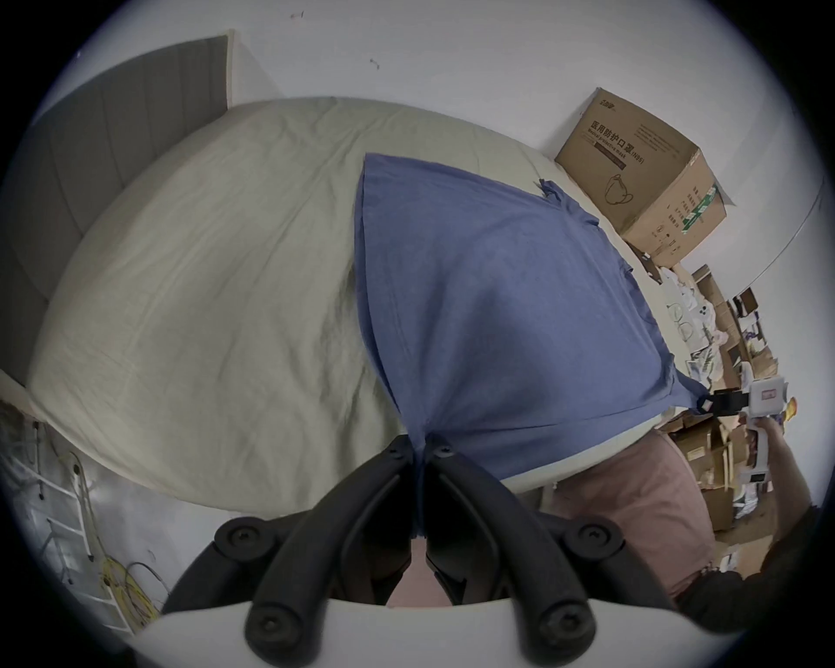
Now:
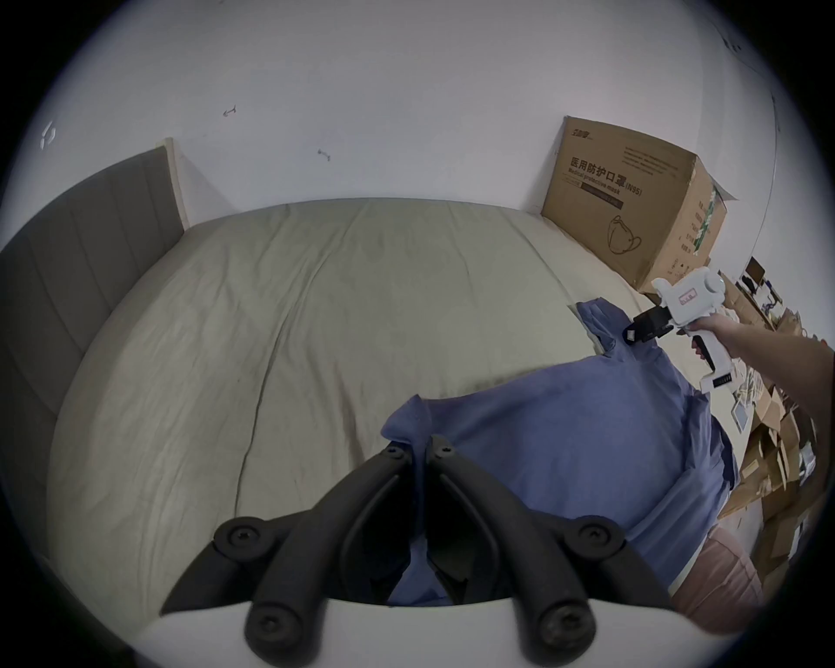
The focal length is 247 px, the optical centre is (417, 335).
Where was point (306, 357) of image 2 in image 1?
[358, 167]
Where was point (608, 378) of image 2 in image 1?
[569, 246]
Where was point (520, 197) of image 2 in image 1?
[539, 140]
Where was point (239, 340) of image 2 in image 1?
[304, 155]
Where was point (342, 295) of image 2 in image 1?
[384, 148]
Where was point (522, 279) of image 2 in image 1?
[519, 180]
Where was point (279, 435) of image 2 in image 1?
[334, 194]
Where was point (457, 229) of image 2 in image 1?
[477, 140]
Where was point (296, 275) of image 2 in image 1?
[348, 133]
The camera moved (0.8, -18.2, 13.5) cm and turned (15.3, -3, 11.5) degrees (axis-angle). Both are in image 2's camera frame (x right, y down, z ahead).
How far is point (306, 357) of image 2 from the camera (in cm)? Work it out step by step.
Match in image 1: (358, 167)
Lens distortion: too large to triangulate
Estimated depth ≈ 27.4 cm
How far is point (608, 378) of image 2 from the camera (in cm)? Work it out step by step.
Match in image 1: (569, 246)
Lens distortion: too large to triangulate
Estimated depth ≈ 28.6 cm
